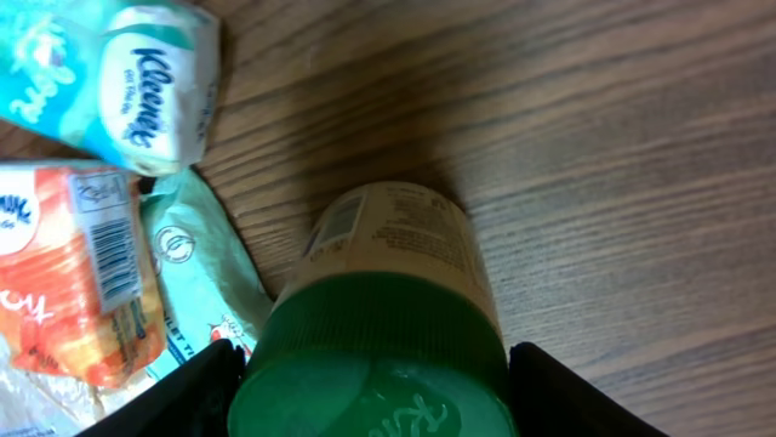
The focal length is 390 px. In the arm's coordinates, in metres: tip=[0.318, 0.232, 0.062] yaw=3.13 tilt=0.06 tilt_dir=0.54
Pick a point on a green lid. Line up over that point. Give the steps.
Green lid: pixel (377, 352)
Spot straight below the gripper: (395, 226)
Gap right in the picture ≈ 0.000 m
Gap up in the picture ≈ 0.022 m, ignoring height (the point only appears below the landing spot because of the viewpoint)
Picture right, in the arm's axes = (cos(yaw), sin(yaw)) = (cos(3.13), sin(3.13)) = (-1.000, 0.012)
Picture up, in the arm's axes = (-sin(yaw), cos(yaw)) = (-0.012, -1.000)
Move = gap right · picture right + gap up · picture up = 0.000 · (-1.000, 0.012) + 0.022 · (-0.012, -1.000) = (0.000, -0.022) m
Target = tip + move = (0.318, 0.232) + (0.000, -0.022) = (0.318, 0.210) m
Distance to move = √(0.000² + (-0.022)²) = 0.022 m
Lined up already (within 0.02 m)? 0.022 ≥ 0.02, so no
